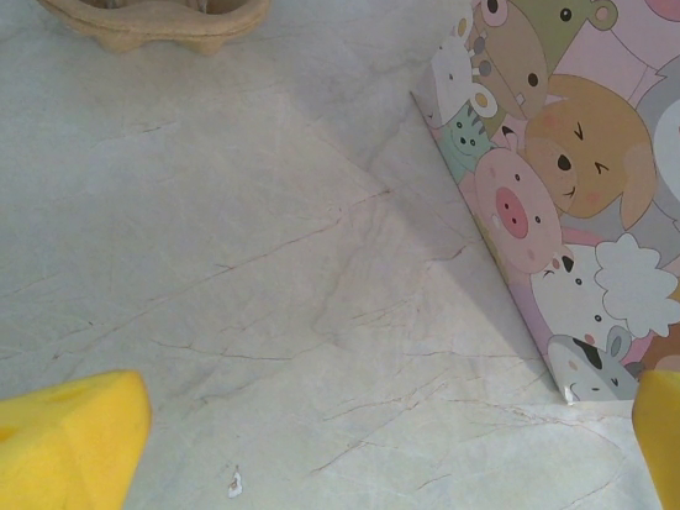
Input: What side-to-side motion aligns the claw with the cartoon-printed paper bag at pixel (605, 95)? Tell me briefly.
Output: Estimate: 8.6 cm to the right.
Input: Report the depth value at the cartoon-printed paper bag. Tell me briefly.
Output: Around 19.1 cm.
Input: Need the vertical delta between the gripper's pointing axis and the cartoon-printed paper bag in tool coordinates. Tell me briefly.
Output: Move 3.1 cm up.
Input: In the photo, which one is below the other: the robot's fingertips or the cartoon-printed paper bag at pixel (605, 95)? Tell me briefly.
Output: The robot's fingertips appear below the cartoon-printed paper bag at pixel (605, 95) in the photo.
